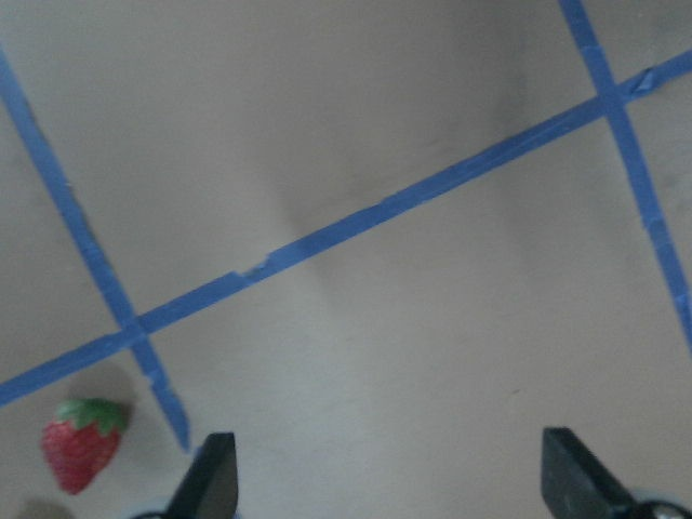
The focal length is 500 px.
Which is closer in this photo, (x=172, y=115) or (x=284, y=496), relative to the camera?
(x=172, y=115)

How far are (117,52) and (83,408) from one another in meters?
0.15

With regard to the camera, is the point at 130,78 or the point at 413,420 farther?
the point at 413,420

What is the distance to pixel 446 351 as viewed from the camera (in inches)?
9.50

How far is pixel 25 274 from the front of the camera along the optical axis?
225 millimetres

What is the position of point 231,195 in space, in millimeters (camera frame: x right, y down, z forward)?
(-52, -30, 227)

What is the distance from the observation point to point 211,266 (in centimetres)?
23.0

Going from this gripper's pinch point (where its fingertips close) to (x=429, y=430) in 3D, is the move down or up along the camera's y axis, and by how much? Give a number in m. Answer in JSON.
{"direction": "down", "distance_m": 0.025}

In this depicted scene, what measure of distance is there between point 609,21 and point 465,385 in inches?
7.16

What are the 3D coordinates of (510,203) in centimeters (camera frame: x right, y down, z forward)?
(7.6, -2.7, 23.5)

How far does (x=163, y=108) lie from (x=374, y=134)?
3.70 inches

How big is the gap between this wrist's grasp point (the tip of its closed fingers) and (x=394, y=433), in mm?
88

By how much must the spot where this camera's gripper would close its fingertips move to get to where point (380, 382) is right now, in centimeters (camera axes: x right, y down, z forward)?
(0.3, 0.0, 8.1)

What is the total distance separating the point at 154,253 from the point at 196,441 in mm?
91

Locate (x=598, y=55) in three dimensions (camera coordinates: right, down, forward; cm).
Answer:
(11.5, -9.4, 23.0)

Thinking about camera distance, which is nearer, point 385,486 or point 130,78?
point 130,78

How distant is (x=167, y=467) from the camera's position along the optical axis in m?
0.24

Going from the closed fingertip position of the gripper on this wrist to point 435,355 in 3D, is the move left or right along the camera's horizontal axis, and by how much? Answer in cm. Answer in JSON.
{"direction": "right", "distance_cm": 3.0}

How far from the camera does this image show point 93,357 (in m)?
0.23

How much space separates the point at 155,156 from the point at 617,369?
242 millimetres

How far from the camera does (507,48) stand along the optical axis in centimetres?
22.7

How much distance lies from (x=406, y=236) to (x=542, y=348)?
8.7cm

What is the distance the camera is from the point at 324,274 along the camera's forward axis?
0.23m

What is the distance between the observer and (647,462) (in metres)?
0.25

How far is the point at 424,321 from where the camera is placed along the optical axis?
0.24 meters
